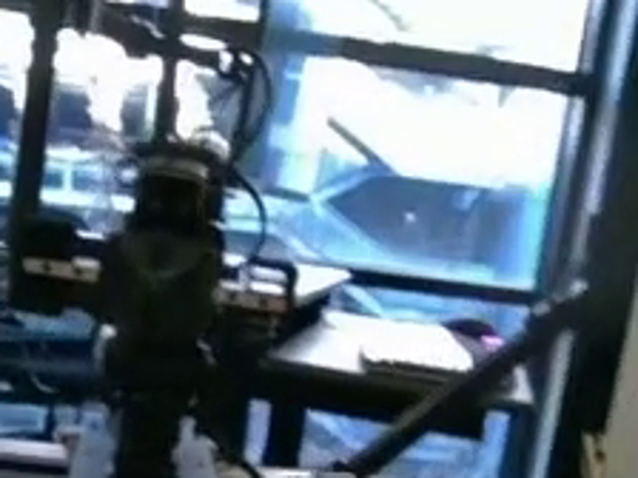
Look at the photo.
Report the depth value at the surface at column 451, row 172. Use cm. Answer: About 339.0cm from the camera.
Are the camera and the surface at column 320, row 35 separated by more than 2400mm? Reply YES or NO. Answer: YES.
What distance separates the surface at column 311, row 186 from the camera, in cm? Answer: It's about 330.6cm away.
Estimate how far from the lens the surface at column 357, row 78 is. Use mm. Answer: Roughly 3306mm from the viewpoint.
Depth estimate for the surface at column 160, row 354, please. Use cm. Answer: The surface at column 160, row 354 sits about 71.2cm away.
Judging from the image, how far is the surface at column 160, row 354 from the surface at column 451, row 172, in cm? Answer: Just about 275.8cm.
